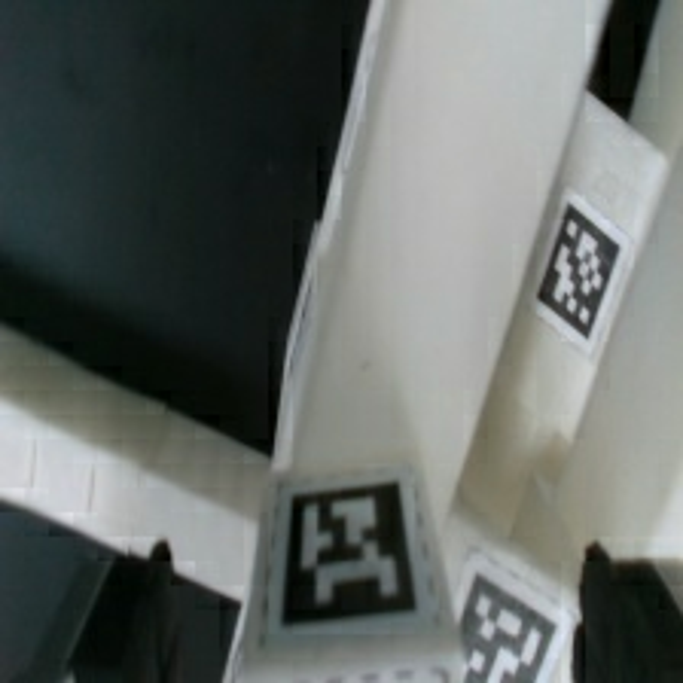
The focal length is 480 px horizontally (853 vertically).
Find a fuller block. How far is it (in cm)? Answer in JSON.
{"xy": [349, 583], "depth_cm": 7.1}
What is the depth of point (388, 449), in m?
0.092
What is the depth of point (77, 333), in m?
0.192
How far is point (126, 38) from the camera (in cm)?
17.2
